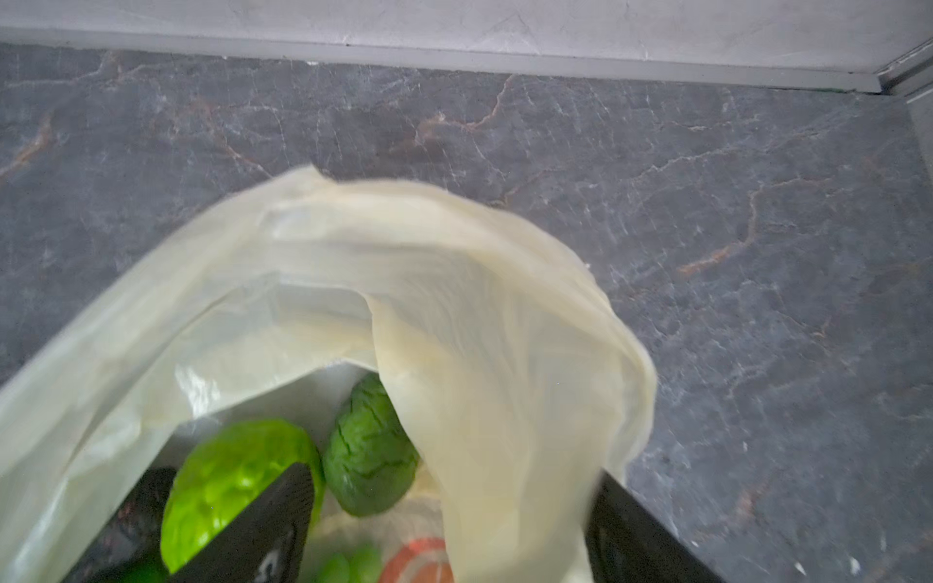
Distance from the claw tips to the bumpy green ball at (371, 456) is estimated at 9.5 centimetres.
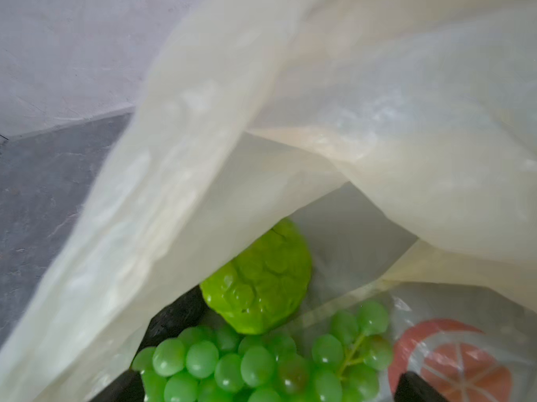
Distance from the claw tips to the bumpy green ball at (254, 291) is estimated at 6.2 centimetres.
